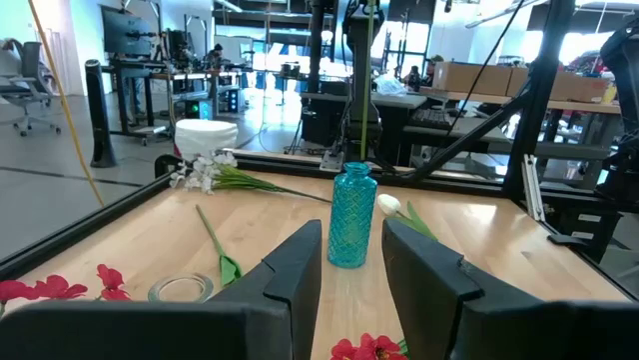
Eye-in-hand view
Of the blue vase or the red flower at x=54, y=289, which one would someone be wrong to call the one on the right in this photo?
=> the red flower
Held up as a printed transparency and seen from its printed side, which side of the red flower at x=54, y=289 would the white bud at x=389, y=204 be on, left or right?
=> right
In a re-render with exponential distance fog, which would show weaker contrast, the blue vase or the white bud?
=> the white bud
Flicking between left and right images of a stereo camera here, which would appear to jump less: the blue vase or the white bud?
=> the white bud
